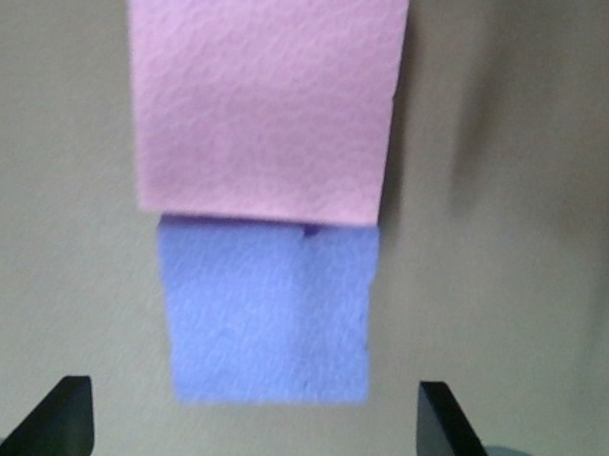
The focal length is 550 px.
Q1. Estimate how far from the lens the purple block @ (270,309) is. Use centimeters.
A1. 16.3 centimeters

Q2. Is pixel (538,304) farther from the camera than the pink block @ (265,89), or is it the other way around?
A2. pixel (538,304)

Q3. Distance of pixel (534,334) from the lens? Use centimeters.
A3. 23.1 centimeters

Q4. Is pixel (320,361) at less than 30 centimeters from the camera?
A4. yes

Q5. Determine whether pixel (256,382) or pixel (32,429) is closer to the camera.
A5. pixel (32,429)

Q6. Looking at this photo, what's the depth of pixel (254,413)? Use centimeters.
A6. 24.9 centimeters

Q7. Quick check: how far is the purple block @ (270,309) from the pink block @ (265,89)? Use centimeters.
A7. 6.8 centimeters

